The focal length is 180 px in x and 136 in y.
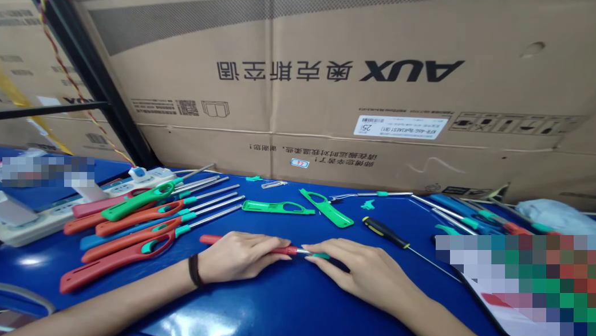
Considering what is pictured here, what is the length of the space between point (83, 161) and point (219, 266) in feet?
1.868

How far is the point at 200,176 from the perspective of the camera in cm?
47.2

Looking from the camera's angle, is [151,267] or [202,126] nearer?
[151,267]

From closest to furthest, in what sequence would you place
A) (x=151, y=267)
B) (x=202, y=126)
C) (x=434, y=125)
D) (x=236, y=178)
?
(x=151, y=267) → (x=434, y=125) → (x=202, y=126) → (x=236, y=178)

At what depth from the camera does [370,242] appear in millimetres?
320

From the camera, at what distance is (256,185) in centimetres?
46.1

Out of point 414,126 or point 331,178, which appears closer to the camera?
point 414,126

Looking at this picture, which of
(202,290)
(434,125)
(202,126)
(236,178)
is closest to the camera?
(202,290)

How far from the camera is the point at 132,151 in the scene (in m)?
0.464

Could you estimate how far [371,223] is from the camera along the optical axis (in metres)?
0.350

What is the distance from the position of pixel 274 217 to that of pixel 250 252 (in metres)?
0.146

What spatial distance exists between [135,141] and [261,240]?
0.503m

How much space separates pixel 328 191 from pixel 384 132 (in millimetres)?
209

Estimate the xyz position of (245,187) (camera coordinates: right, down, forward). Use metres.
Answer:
(-0.134, 0.066, 0.444)

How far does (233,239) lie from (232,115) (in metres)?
0.321

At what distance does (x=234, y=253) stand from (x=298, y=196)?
23.2cm

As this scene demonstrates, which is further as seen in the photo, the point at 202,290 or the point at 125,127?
the point at 125,127

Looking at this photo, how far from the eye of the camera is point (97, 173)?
44.8cm

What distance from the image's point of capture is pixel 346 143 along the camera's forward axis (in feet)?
1.318

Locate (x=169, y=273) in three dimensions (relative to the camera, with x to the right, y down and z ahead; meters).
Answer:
(-0.157, 0.171, 0.201)

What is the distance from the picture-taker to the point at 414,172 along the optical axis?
0.437 m

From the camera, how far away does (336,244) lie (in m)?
0.233

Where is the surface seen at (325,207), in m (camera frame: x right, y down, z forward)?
(0.056, 0.114, 0.398)
